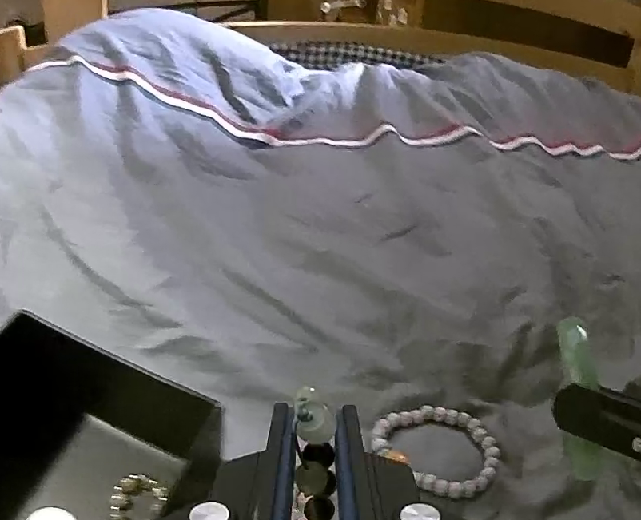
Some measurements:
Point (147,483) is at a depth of 21.8 centimeters.
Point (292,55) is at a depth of 71.3 centimeters.
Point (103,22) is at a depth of 46.8 centimeters.
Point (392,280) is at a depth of 32.5 centimeters.
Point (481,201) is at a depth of 39.5 centimeters.
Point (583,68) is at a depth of 80.4 centimeters.
